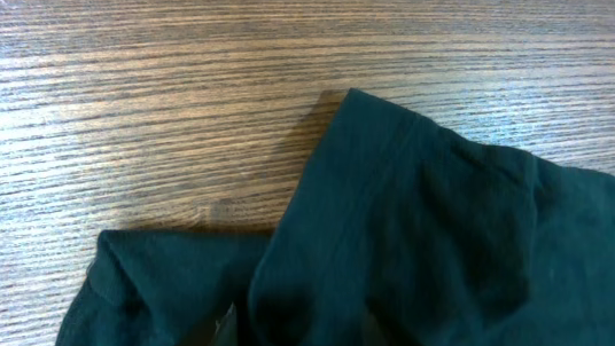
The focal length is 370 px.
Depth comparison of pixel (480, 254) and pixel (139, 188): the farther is pixel (480, 254).
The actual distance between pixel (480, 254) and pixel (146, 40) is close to 0.128 m.
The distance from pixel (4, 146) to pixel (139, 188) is 0.035 m.
